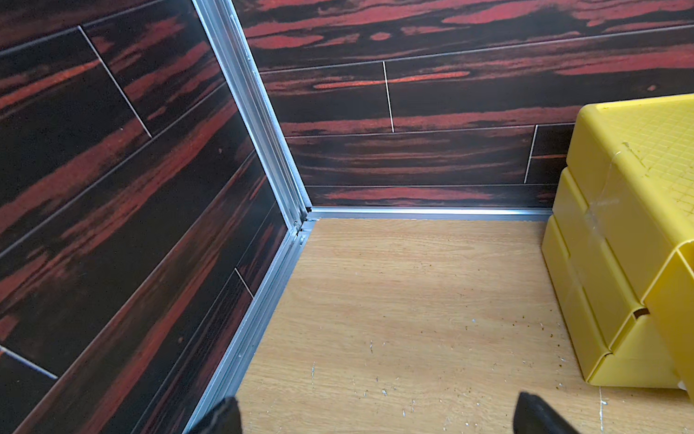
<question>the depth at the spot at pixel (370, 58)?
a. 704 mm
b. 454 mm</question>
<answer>b</answer>
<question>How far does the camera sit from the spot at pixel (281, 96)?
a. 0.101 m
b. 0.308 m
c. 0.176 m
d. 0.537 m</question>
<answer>d</answer>
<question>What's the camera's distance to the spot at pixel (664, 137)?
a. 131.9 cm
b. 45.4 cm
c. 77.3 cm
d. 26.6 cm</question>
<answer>d</answer>
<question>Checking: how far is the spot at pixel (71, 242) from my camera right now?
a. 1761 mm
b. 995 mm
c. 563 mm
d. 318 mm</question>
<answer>d</answer>
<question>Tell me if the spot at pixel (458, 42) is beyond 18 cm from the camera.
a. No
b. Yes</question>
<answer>b</answer>
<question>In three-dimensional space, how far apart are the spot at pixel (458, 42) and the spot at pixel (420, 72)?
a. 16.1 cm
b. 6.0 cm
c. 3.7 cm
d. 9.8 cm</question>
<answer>b</answer>
